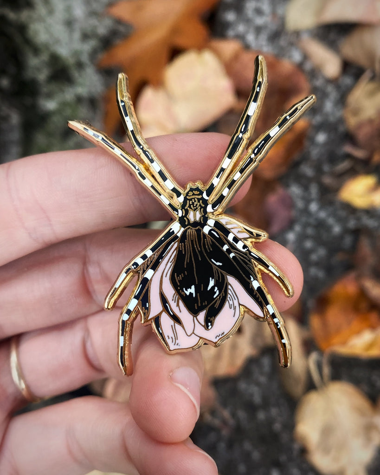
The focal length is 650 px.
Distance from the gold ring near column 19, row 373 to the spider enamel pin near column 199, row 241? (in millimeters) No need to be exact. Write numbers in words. fifty-two millimetres
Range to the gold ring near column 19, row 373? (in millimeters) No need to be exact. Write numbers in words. one hundred forty-one millimetres
